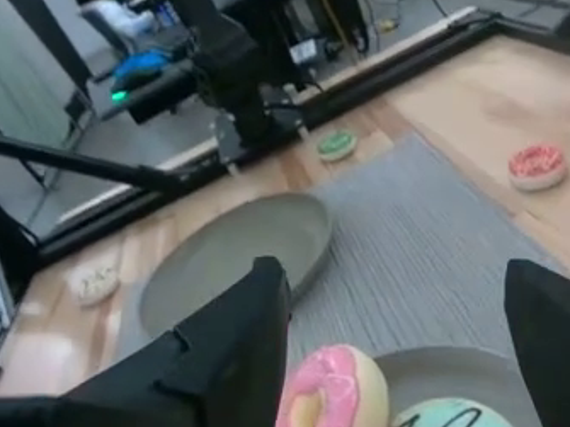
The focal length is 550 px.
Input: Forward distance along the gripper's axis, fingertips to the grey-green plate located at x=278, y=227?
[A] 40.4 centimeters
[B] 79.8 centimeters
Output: A
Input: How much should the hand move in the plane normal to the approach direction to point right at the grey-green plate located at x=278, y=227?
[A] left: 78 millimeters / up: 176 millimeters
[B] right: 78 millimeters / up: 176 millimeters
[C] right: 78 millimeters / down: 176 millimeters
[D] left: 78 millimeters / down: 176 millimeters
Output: D
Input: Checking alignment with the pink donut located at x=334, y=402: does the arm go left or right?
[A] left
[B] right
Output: A
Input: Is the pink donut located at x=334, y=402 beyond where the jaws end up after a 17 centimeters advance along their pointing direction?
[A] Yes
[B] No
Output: B
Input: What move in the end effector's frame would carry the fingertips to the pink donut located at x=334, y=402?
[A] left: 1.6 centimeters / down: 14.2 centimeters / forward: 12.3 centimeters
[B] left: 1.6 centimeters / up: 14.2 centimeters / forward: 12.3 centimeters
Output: A
